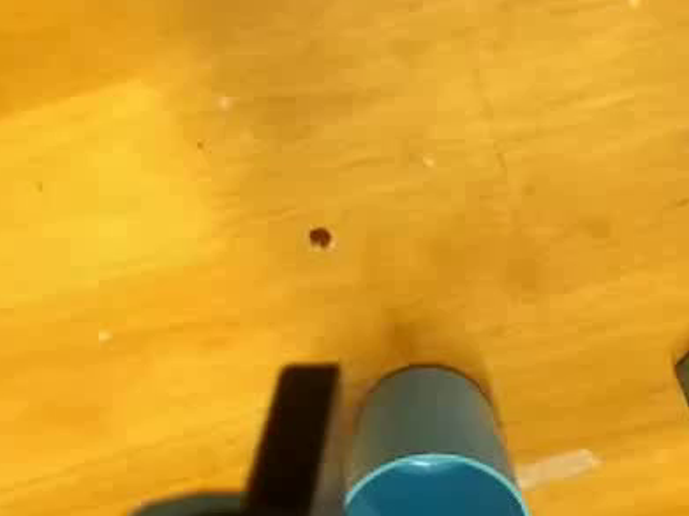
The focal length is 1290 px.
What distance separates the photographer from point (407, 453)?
1.658ft

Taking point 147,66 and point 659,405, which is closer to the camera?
point 147,66

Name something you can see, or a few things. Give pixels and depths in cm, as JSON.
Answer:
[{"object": "blue cup", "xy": [425, 414], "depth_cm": 52.9}, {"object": "wooden table", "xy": [573, 201], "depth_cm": 53.0}]

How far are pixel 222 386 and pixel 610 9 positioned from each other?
0.23 m

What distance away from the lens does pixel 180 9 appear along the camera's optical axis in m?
0.50

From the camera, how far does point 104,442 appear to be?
59.2 centimetres

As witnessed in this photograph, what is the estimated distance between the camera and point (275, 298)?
21.91 inches

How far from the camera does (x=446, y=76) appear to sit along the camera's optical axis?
0.51 metres

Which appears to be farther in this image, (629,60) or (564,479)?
(564,479)

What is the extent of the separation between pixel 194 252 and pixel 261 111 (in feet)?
0.23

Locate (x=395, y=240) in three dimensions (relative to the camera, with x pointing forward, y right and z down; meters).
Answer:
(0.541, 0.022, -0.007)

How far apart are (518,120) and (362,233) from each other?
3.18 inches

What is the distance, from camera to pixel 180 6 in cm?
50.4

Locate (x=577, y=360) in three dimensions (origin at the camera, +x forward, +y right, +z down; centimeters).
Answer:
(56.2, 10.3, 4.5)

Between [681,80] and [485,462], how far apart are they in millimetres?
170

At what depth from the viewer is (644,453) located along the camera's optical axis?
1.910ft

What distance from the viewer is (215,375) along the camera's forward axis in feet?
1.89

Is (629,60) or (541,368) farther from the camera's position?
(541,368)
